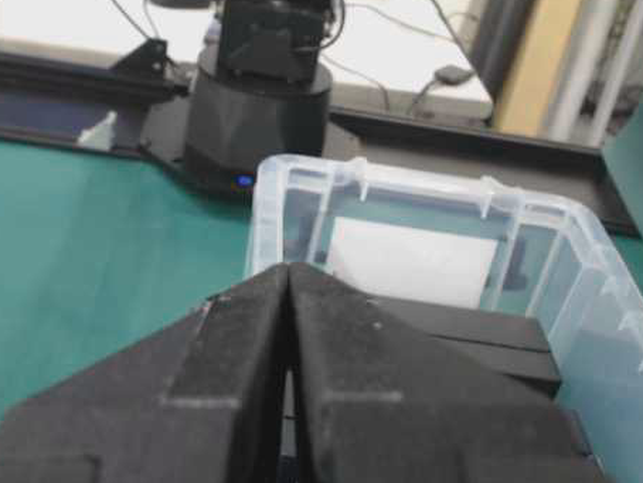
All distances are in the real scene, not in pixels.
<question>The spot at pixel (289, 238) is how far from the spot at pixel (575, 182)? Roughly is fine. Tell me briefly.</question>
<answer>About 37 centimeters apart.</answer>
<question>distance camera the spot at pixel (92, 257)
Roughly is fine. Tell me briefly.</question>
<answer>Maybe 60 centimeters.</answer>
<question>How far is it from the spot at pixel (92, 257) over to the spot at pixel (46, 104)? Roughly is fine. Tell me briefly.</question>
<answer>Approximately 23 centimeters.</answer>
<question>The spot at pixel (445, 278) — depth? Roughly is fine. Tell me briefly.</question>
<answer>56 centimeters from the camera.</answer>
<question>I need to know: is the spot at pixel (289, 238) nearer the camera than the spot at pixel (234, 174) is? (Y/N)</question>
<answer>Y</answer>
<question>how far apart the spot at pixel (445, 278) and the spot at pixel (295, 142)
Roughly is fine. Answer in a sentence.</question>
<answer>They're about 16 centimeters apart.</answer>
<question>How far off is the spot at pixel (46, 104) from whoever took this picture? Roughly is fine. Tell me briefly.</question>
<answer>Around 77 centimeters.</answer>
